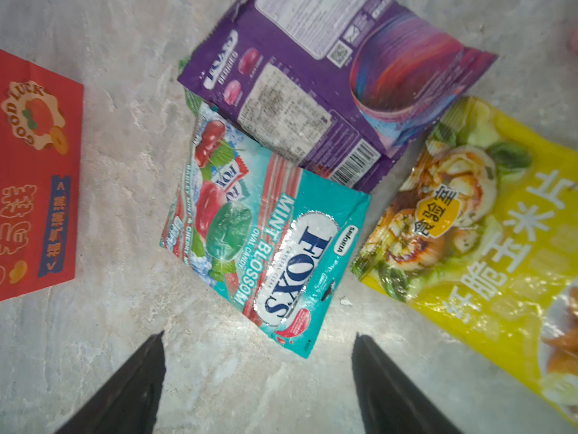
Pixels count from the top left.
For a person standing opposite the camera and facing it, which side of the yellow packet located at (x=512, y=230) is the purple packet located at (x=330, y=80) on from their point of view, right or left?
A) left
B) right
B
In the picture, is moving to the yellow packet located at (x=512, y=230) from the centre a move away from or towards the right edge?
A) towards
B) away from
A
